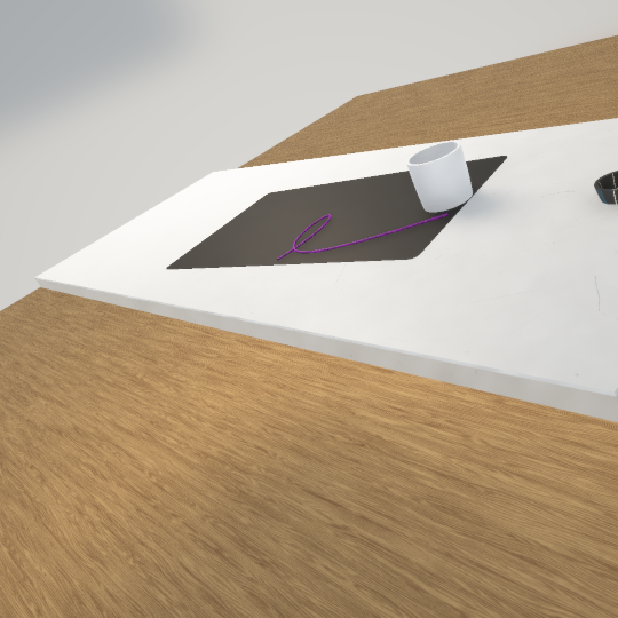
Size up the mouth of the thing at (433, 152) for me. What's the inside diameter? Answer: 6.8 cm
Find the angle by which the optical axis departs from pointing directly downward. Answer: 65 degrees
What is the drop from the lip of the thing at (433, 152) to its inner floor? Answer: 6.6 cm
